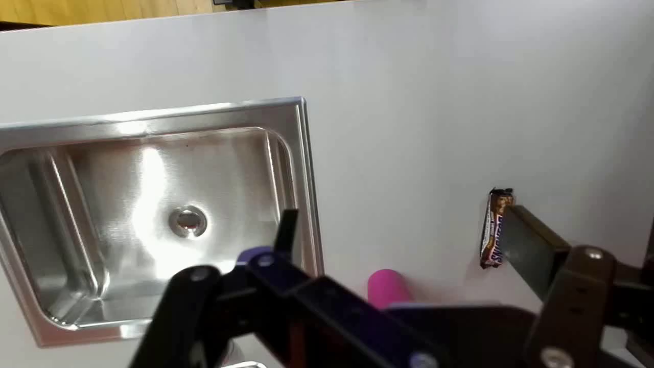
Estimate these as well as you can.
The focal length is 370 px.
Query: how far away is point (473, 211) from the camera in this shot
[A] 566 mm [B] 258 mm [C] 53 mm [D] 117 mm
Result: A
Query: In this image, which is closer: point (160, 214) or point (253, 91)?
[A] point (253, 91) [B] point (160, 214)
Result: A
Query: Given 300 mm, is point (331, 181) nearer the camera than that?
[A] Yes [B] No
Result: B
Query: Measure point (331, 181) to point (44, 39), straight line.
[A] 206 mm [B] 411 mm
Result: B
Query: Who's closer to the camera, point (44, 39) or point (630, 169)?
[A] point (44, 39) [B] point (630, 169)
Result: A
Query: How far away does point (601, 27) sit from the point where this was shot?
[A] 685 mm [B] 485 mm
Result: B
